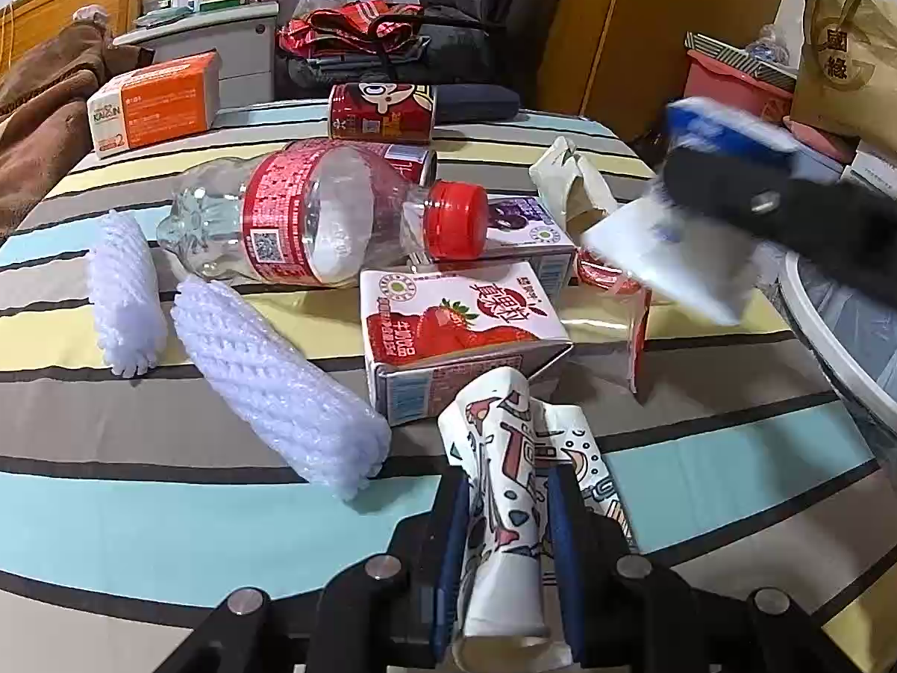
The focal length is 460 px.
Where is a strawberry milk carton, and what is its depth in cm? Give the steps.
Pixel: (436, 329)
Opposite edges: (364, 349), (565, 333)
Apparent size = √((565 − 364)² + (349 − 333)²) = 202 px
Physical size ≈ 6.9 cm
Distance = focal length × physical size / apparent size = 460 × 6.9 / 202 = 15.7 cm
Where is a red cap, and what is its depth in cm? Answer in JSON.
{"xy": [457, 208], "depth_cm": 15.5}
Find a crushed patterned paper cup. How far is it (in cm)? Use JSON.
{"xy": [502, 434], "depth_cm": 12.1}
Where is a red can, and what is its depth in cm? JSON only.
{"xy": [365, 110], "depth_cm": 30.1}
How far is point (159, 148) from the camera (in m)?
0.293
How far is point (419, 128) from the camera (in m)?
0.320
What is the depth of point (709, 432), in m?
0.190
